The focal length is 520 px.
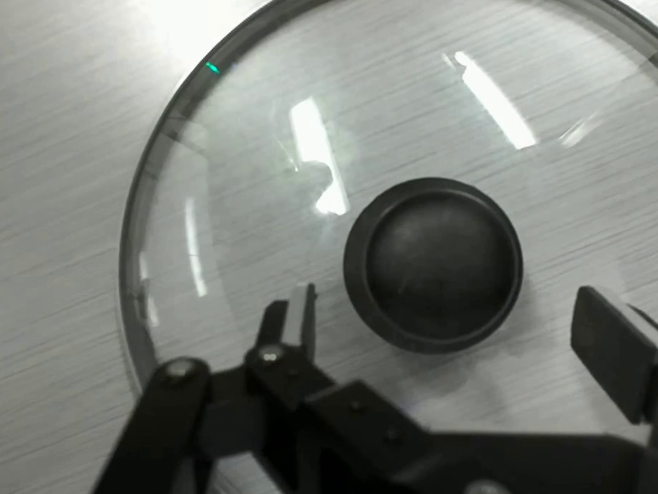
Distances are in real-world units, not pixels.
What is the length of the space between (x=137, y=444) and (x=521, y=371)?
0.162m

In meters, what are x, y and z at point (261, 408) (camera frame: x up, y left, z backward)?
(-0.035, 0.014, -0.113)

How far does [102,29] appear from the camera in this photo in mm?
233

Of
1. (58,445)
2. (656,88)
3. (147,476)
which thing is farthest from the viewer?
(58,445)

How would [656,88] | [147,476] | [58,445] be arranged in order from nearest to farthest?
1. [147,476]
2. [656,88]
3. [58,445]

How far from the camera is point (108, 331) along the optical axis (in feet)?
0.754

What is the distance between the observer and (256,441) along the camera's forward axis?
116 millimetres

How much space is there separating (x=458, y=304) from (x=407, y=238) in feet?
0.084

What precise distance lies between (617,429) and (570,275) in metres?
0.063

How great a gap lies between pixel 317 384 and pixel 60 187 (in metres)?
0.180

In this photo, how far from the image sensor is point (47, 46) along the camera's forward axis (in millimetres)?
237

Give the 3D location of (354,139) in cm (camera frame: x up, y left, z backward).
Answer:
(4.5, -1.1, -21.8)

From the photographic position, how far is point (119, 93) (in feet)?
0.759

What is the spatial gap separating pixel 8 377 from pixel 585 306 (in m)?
0.236

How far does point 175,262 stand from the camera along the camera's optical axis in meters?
0.226

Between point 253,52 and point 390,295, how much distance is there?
128 mm

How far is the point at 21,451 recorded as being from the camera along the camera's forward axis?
0.234m

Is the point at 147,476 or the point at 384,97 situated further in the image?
the point at 384,97

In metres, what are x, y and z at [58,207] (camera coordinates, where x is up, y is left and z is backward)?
(0.017, 0.119, -0.234)

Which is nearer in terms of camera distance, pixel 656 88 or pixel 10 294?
pixel 656 88

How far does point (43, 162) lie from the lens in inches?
9.27

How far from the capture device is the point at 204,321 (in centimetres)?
22.4

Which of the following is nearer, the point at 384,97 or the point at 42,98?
the point at 384,97
